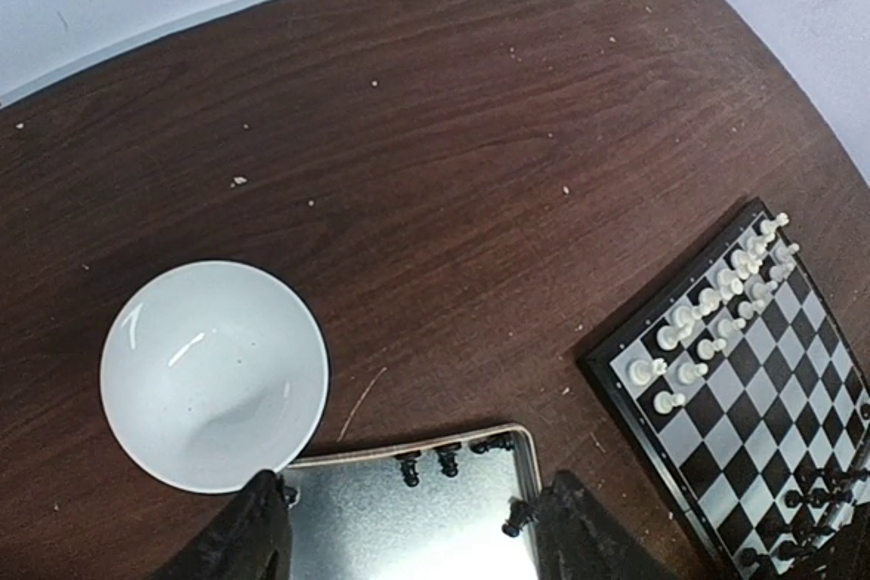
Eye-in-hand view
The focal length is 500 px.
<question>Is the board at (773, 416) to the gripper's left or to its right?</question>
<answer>Right</answer>
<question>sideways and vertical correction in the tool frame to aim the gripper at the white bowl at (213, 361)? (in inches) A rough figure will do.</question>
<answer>5 inches to the left, 4 inches down</answer>
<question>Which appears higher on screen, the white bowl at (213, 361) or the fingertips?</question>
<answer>The white bowl at (213, 361)</answer>
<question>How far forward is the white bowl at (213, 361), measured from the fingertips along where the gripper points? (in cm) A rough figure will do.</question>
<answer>Roughly 16 centimeters</answer>
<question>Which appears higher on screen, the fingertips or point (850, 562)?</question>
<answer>The fingertips</answer>
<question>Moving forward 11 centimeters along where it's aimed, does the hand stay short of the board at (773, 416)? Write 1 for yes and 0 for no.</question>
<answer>1</answer>
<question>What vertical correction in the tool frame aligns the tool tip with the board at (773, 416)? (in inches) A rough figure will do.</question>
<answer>7 inches down</answer>
